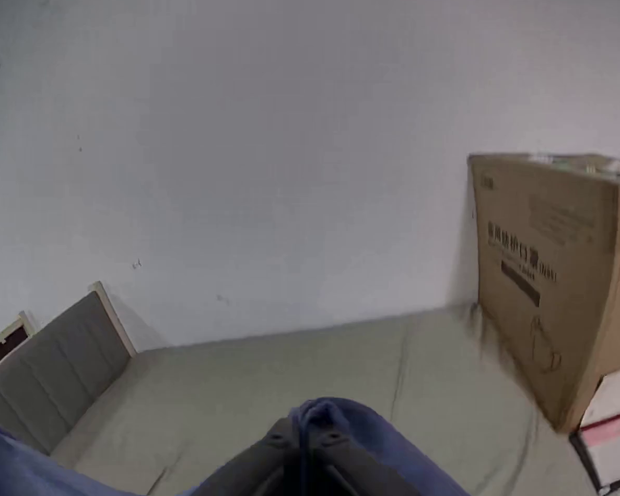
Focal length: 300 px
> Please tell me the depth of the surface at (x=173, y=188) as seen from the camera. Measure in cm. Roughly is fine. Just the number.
97
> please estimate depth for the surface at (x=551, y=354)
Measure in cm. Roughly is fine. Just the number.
46
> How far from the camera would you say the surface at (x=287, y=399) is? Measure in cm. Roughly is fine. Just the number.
72
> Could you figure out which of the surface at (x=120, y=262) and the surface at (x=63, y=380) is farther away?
surface at (x=120, y=262)
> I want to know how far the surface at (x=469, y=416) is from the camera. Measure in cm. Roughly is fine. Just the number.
52
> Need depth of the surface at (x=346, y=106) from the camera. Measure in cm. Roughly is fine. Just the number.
83
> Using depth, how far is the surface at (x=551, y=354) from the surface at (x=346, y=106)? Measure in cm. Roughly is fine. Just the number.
83
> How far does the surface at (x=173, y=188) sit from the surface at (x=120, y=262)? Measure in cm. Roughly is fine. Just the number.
42
